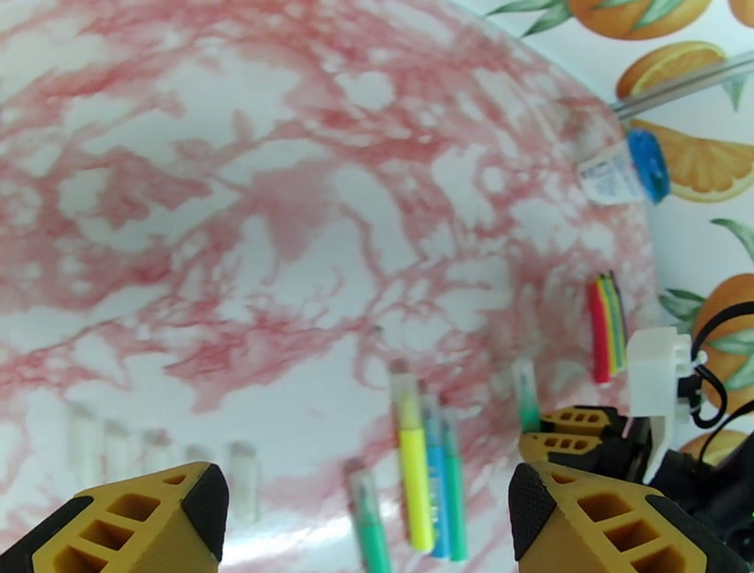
Q1. Discarding the one that sits lower in the picture, which of the separate green pen near column 372, row 540 or the yellow pen near column 412, row 440 is kept?
A1. the yellow pen

Q2. A horizontal line sweeps down the photo from the top edge. Which of the yellow pen near column 412, row 440 or the separate green pen near column 372, row 540 does it touch first?
A2. the yellow pen

